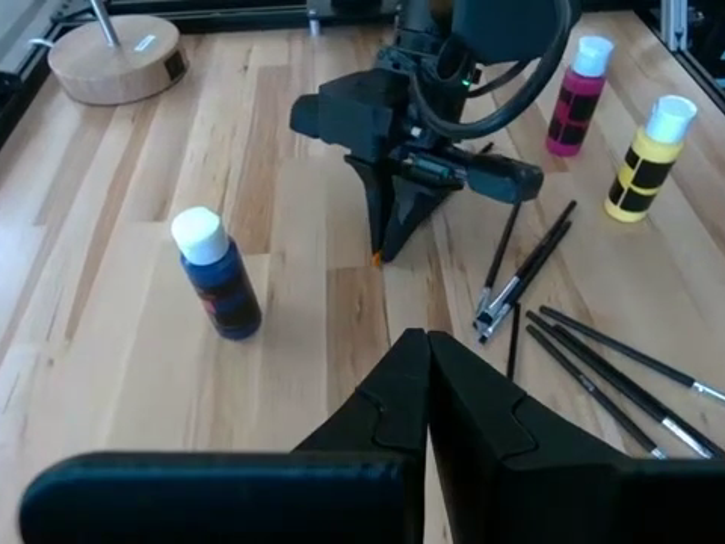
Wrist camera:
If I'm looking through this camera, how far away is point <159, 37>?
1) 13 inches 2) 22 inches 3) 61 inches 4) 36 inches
2) 22 inches
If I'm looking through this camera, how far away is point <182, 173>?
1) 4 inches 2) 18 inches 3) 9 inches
2) 18 inches
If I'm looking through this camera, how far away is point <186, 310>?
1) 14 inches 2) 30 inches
1) 14 inches
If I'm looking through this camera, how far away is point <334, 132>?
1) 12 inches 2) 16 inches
1) 12 inches
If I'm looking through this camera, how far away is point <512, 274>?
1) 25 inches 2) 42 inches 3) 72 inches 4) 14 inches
4) 14 inches
